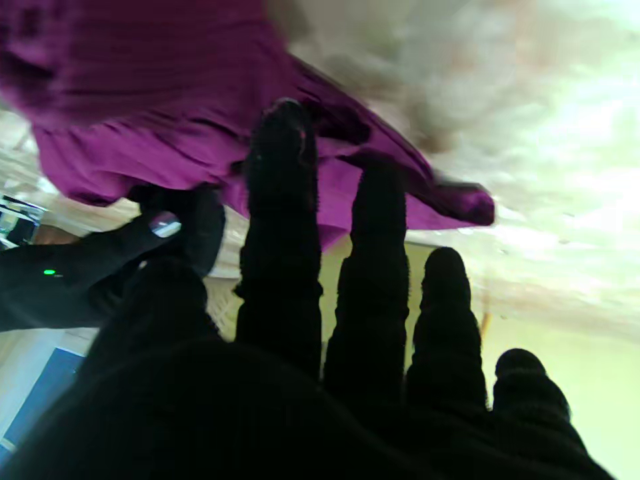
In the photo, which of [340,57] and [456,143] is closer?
[340,57]

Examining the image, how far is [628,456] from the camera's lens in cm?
51.2

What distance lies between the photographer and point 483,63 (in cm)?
11.0

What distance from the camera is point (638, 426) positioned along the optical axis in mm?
518

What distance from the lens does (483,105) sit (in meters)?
0.127

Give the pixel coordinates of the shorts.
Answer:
[139,121]

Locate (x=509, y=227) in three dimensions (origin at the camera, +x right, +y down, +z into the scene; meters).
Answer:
(0.122, -0.008, 0.225)

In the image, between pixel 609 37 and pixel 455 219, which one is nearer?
pixel 609 37

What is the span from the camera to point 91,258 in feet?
0.745

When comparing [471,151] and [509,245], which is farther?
[509,245]

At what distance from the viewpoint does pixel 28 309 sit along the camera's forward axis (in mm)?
234

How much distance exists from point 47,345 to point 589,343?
1181 millimetres

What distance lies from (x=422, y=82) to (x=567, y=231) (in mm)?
146

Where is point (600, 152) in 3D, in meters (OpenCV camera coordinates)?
(0.108, -0.034, 0.131)

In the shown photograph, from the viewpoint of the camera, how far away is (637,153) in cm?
12.6

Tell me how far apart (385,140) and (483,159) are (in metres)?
0.049

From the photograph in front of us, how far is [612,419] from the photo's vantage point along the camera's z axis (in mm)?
535

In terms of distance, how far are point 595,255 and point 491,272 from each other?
4.53 inches
